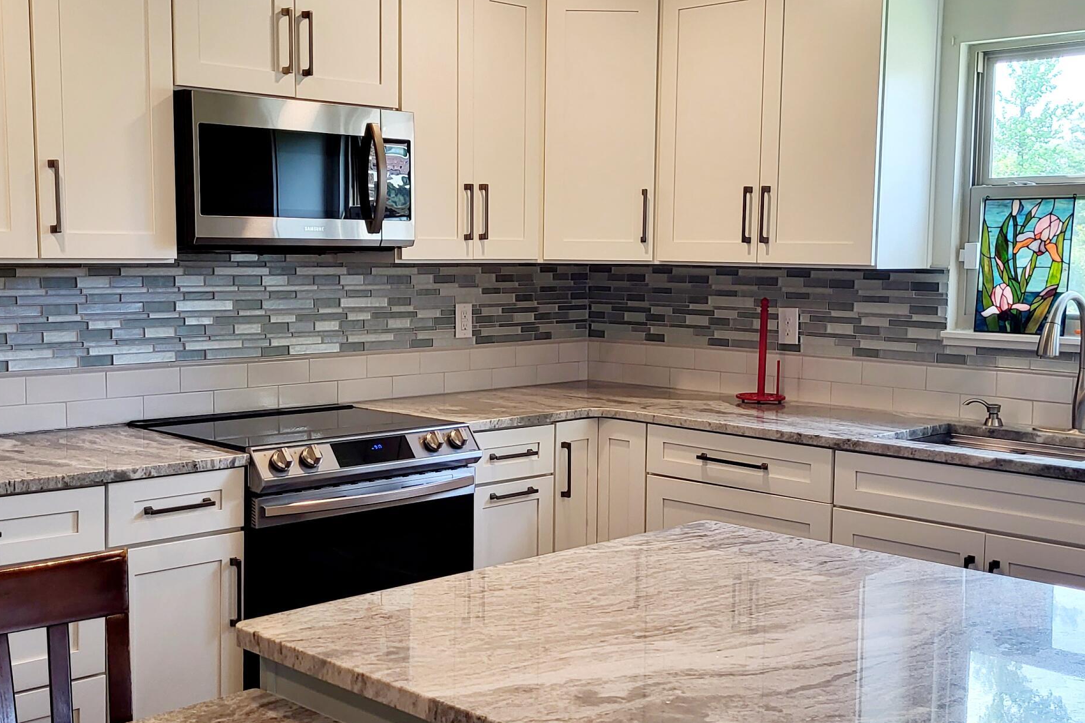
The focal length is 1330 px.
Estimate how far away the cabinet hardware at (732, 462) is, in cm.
392.2
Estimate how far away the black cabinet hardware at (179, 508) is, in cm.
320.3
